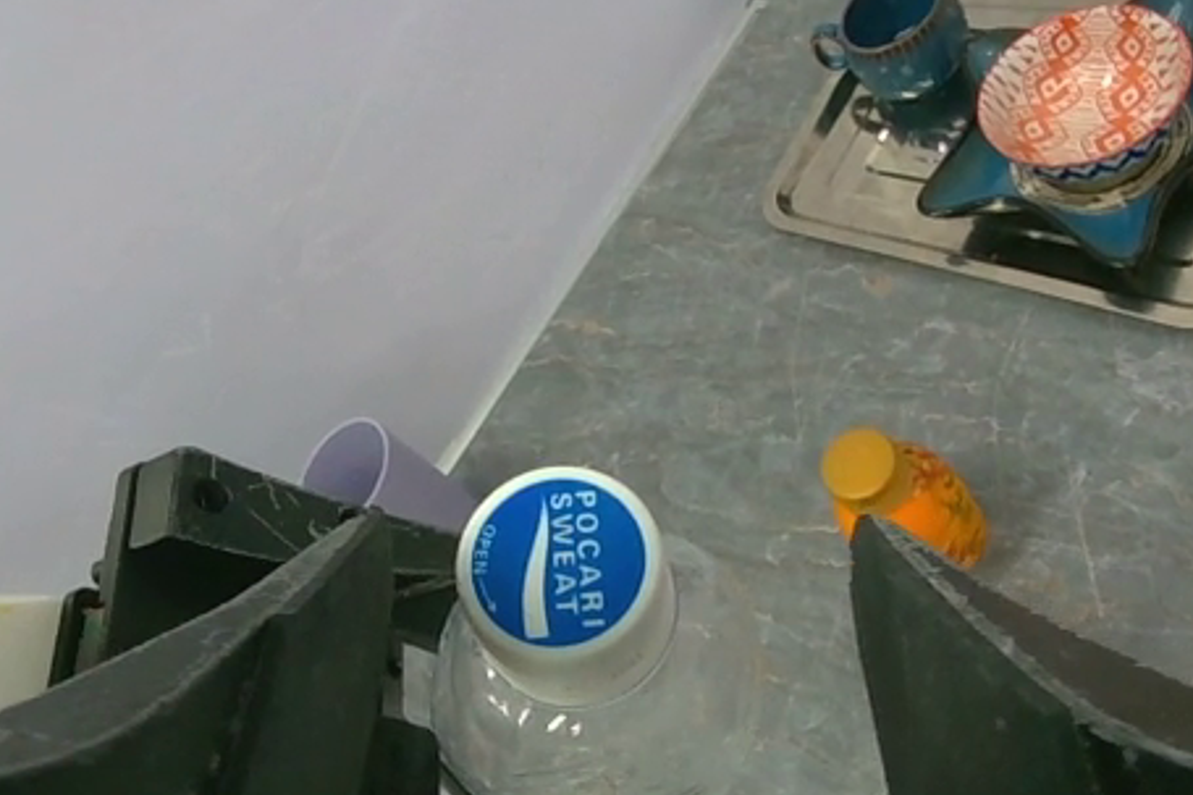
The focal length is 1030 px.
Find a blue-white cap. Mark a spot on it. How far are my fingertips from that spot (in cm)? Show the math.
Where the fingertips would meet: at (621, 539), depth: about 14.9 cm
Blue-white cap: at (567, 589), depth: about 14.1 cm
Forward = object depth - fingertip depth = 14.1 - 14.9 = -0.8 cm
Right of the fingertips: about -0.7 cm
Down from the fingertips: about 0.6 cm
Distance = sqrt(forward^2 + right^2 + down^2) = sqrt((-0.8)^2 + (-0.7)^2 + 0.6^2) = 1.2 cm
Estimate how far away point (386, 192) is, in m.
0.798
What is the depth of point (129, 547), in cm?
20.2
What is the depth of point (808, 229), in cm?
73.8
